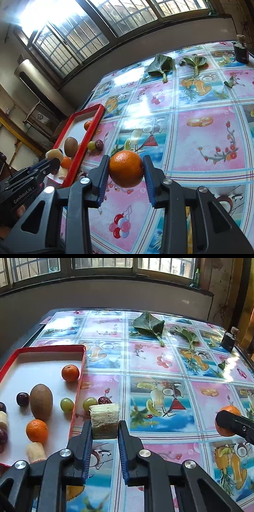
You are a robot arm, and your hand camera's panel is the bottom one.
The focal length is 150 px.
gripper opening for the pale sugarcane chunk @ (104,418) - 0.8 inches
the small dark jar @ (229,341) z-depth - 15.1 inches
